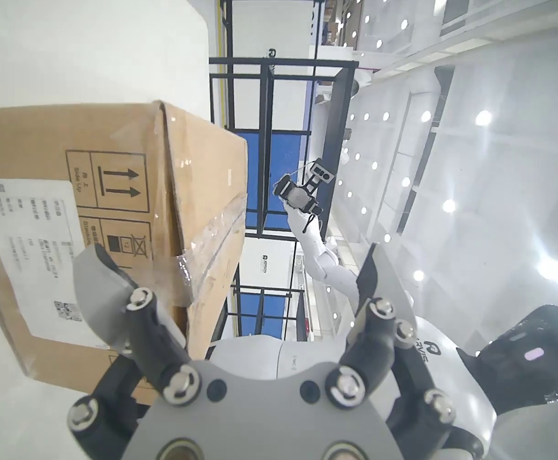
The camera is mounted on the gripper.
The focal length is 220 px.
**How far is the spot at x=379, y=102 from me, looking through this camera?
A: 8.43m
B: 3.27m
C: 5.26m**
C

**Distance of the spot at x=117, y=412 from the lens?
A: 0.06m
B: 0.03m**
A

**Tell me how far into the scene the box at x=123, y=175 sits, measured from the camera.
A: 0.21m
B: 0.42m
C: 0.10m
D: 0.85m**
C

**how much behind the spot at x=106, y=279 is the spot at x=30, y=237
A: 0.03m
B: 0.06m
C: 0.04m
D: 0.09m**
C

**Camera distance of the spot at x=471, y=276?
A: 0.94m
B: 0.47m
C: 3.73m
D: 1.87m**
C

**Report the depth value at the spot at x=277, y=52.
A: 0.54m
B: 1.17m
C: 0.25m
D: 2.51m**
D

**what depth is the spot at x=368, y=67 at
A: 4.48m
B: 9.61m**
A

